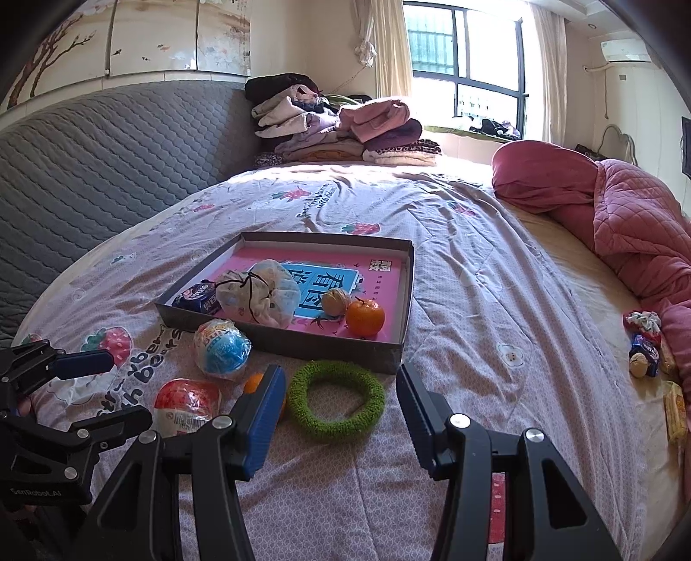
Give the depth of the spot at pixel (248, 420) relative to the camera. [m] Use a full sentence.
The spot at pixel (248, 420) sits 0.078 m from the camera.
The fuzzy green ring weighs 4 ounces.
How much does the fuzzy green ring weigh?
The fuzzy green ring weighs 4 ounces.
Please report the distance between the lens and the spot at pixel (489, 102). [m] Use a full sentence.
The camera is separated from the spot at pixel (489, 102) by 2.212 m.
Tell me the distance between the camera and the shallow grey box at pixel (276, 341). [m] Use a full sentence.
Relative to the camera, the shallow grey box at pixel (276, 341) sits at a depth of 0.241 m.
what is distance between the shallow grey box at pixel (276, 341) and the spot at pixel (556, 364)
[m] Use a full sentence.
The direct distance between the shallow grey box at pixel (276, 341) and the spot at pixel (556, 364) works out to 0.291 m.
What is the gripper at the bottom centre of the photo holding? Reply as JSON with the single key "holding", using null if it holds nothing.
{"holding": null}
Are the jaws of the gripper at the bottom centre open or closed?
They are open.
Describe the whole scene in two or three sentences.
A bed with a pale patterned sheet fills most of a bright room, with a quilted grey headboard on the left, a pile of folded fabrics at the far end and a pink quilt on the right. A shallow dark-edged box holding several small items sits on the bed, with a fuzzy green ring and some wrapped items in front of it. Black robot gripper parts reach in from the bottom and left edges, and a window lets in daylight at the back.
